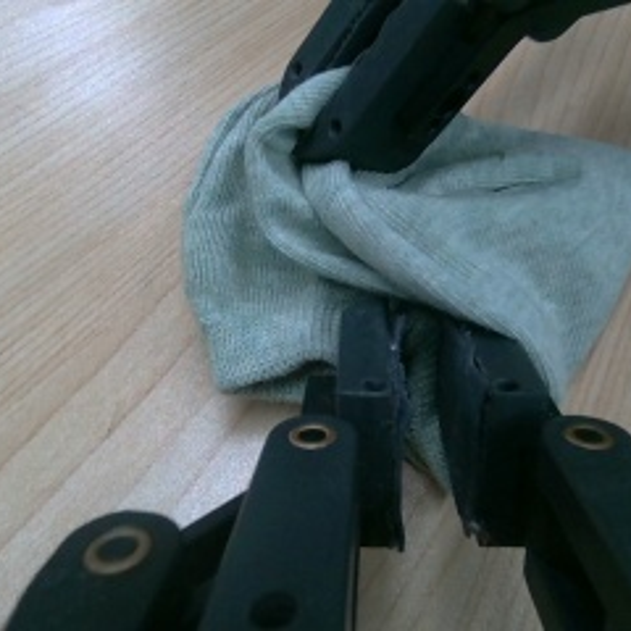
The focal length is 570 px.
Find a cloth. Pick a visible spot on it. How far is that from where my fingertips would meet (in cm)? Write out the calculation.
Where the fingertips would meet: at (403, 353), depth ≈ 11.4 cm
Cloth: at (495, 235), depth ≈ 10.9 cm
Ahead = object depth - fingertip depth = 10.9 - 11.4 = -0.5 cm
Right of the fingertips ≈ 1.7 cm
Down from the fingertips ≈ -2.3 cm
Distance = √(ahead² + right² + down²) = √((-0.5)² + 1.7² + (-2.3)²) = 2.9 cm
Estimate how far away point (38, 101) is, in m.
0.15
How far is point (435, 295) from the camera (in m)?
0.09
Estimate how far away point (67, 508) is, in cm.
10.1
